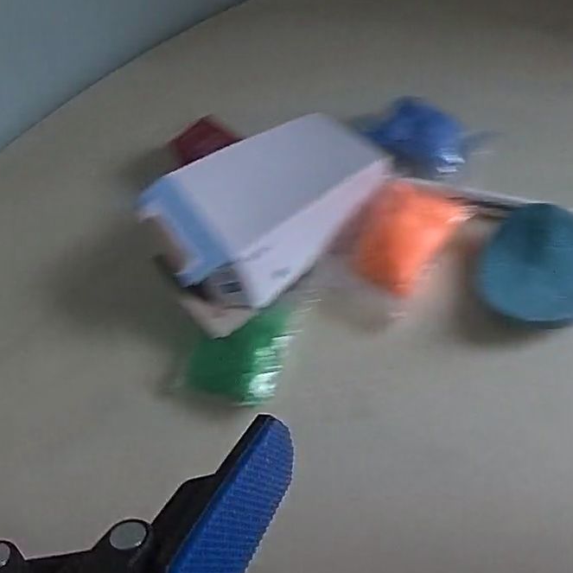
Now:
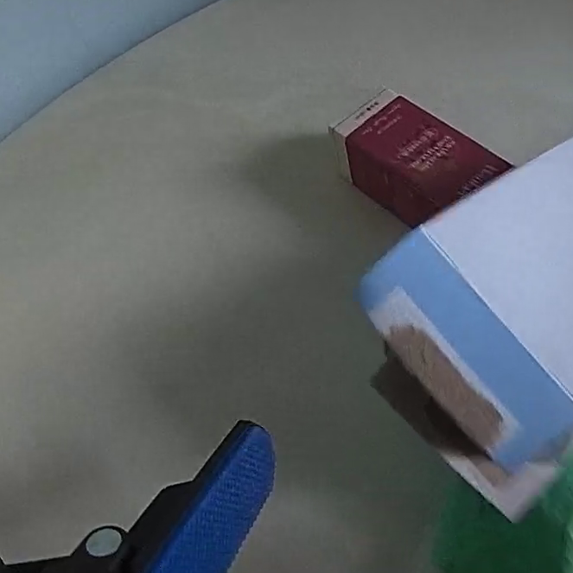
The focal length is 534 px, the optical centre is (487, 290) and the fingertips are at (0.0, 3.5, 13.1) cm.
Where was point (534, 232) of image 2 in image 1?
[239, 170]
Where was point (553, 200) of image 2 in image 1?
[256, 154]
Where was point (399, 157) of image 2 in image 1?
[196, 147]
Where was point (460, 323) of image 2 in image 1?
[183, 214]
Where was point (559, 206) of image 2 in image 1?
[259, 157]
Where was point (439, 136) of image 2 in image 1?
[220, 135]
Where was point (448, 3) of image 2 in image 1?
[269, 51]
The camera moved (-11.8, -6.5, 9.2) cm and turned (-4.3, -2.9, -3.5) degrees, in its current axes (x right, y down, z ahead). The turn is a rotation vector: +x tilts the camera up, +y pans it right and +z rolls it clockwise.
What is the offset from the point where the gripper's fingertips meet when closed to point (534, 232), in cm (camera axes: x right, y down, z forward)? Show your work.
In image 1: (239, 170)
Lens distortion: too large to triangulate
Depth by eye ≈ 13.9 cm
Right of the camera = (x - centre x) * depth / focal length = (534 - 487) * 13.9 / 534 = 1.2 cm
Down from the camera = (y - centre y) * depth / focal length = (232 - 290) * 13.9 / 534 = -1.5 cm
From the fingertips = (right, down, depth) - fingertips = (1.2, -1.5, 13.9) - (0.0, 3.5, 13.1) = (1.2, -5.0, 0.8) cm
Would closing now pinch that exact spot? no
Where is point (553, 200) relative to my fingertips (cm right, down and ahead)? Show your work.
In image 1: (256, 154)
Lens distortion: too large to triangulate
Depth by eye ≈ 14.8 cm
Right of the camera = (x - centre x) * depth / focal length = (553 - 487) * 14.8 / 534 = 1.8 cm
Down from the camera = (y - centre y) * depth / focal length = (200 - 290) * 14.8 / 534 = -2.5 cm
From the fingertips = (right, down, depth) - fingertips = (1.8, -2.5, 14.8) - (0.0, 3.5, 13.1) = (1.8, -6.0, 1.7) cm
Would closing now pinch that exact spot? no
